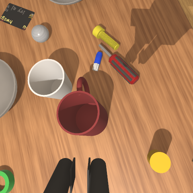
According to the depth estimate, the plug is 41.6 centimetres from the camera.
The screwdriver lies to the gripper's right.
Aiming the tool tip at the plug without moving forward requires 1.2 centimetres to the right and 10.9 centimetres up.
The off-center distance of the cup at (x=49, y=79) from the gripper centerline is 9.2 centimetres to the left.
